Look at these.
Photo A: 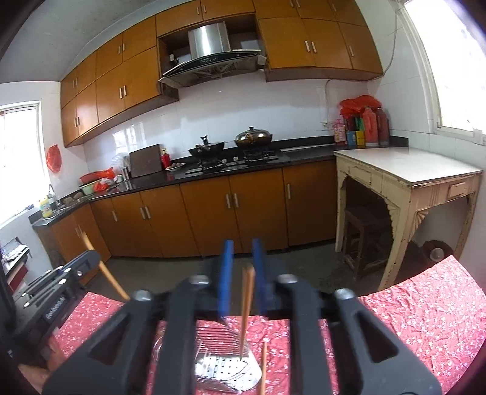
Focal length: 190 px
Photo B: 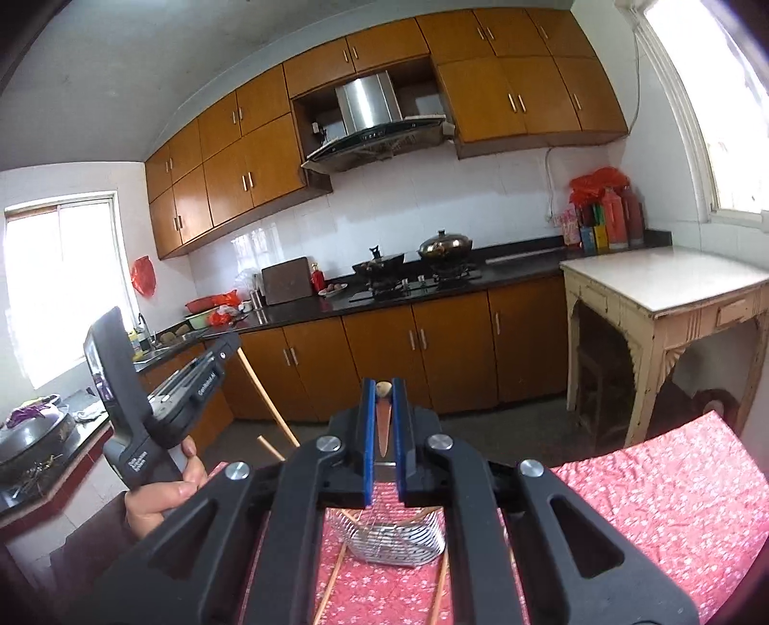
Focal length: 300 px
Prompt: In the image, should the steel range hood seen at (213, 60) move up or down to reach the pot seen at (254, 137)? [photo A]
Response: Down.

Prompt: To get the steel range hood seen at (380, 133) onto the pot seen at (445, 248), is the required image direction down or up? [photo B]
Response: Down.

